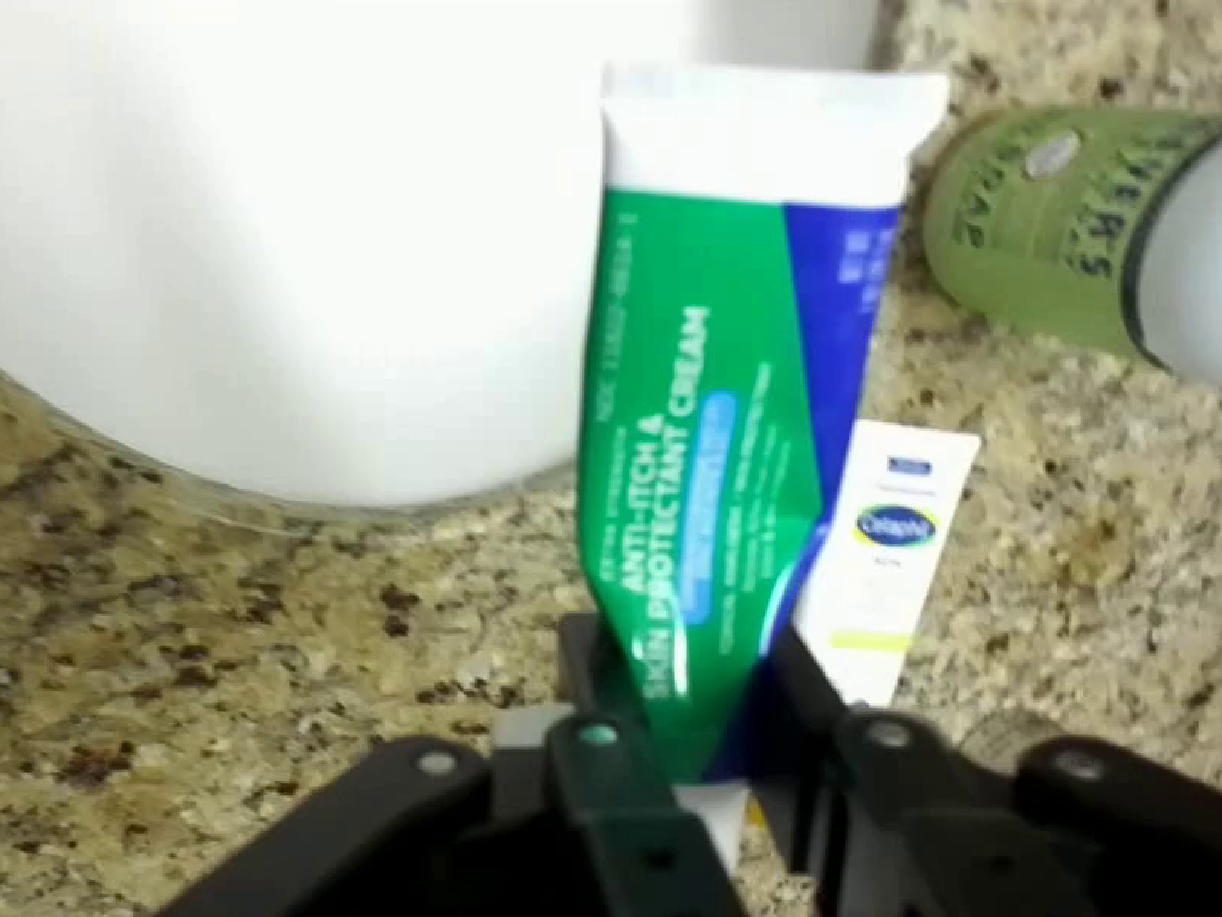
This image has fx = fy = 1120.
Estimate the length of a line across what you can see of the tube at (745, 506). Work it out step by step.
Physical span ≈ 8.9 cm
Endpoints: (726, 779), (777, 70)
Apparent span = √((777 − 726)² + (779 − 70)²) = 711 px
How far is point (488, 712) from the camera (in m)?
0.414
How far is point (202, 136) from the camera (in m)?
0.322
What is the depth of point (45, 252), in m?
0.324
